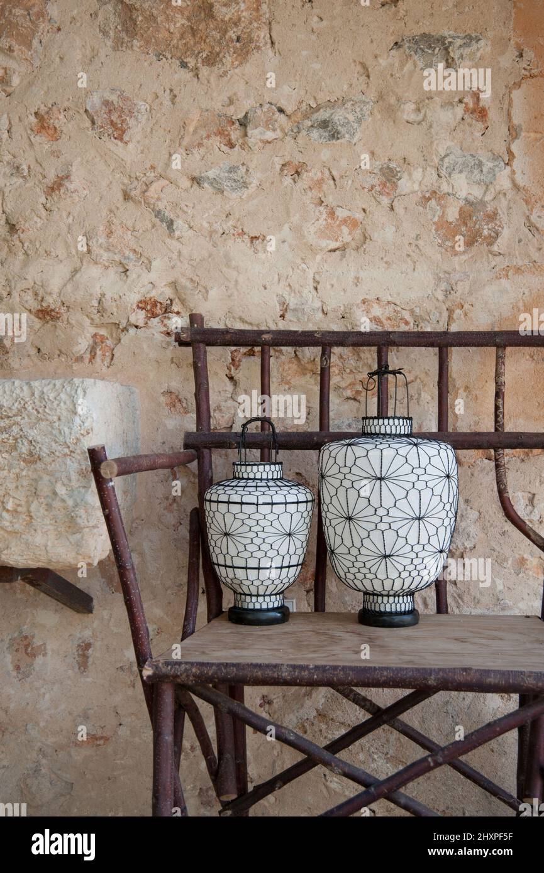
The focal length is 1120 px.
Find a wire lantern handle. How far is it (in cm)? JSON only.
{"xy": [378, 380], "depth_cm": 181.9}
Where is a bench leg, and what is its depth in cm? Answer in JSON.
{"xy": [163, 748], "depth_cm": 149.1}
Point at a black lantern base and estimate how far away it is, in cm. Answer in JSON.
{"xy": [259, 615], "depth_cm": 170.0}
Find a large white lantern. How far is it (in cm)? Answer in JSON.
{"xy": [387, 512], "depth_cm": 162.0}
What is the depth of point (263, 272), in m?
1.93
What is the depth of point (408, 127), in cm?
191.5
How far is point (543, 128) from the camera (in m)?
1.89
